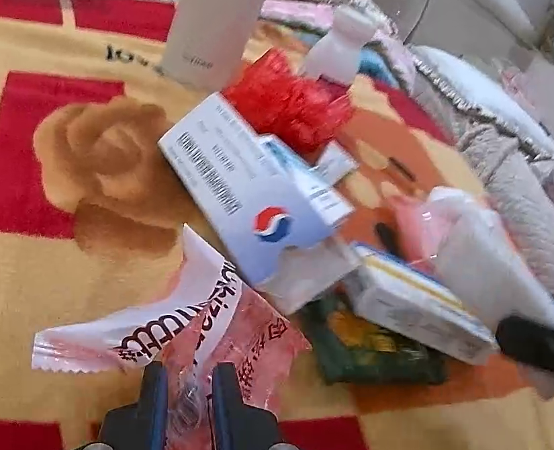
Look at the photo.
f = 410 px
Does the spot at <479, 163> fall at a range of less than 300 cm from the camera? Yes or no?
yes
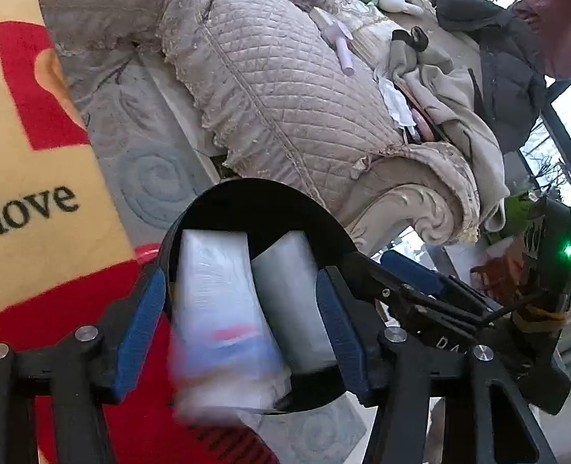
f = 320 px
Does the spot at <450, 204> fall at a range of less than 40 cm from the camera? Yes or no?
no
